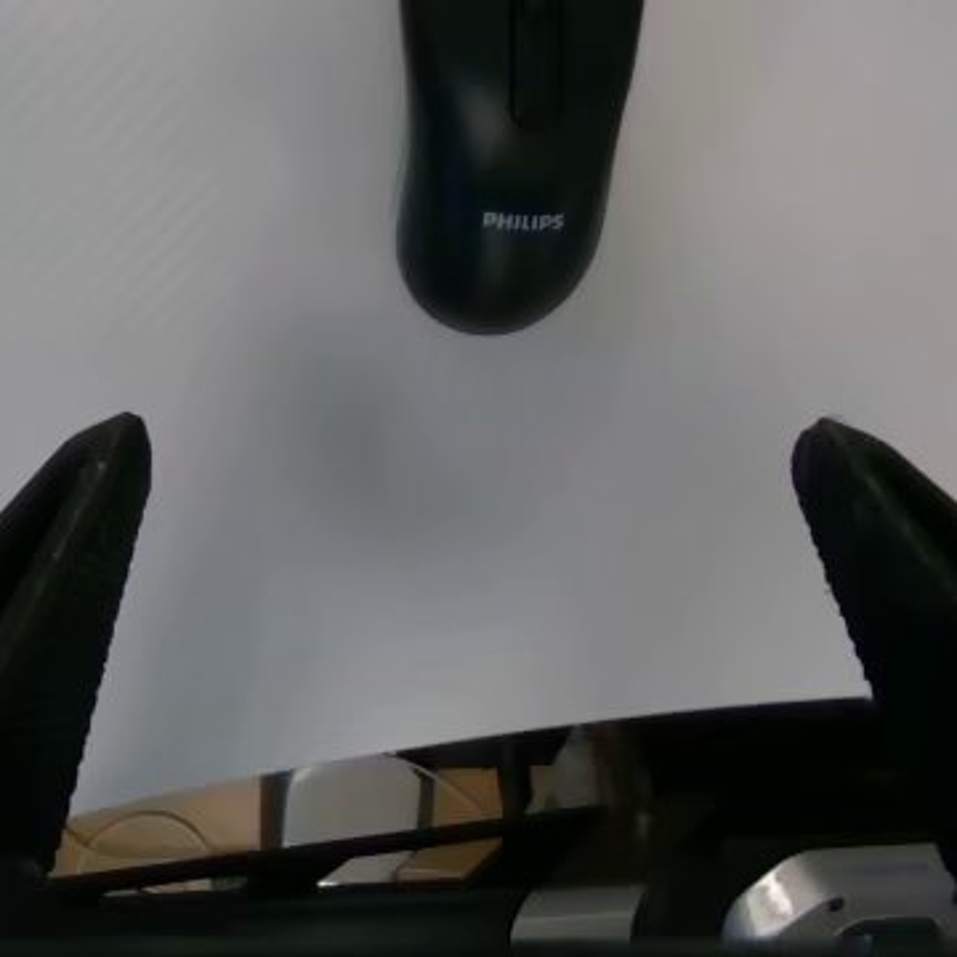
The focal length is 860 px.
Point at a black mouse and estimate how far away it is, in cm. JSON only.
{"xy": [519, 65], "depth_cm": 19.7}
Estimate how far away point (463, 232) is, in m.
0.215
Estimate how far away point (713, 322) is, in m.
0.263
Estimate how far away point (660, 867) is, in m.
0.367
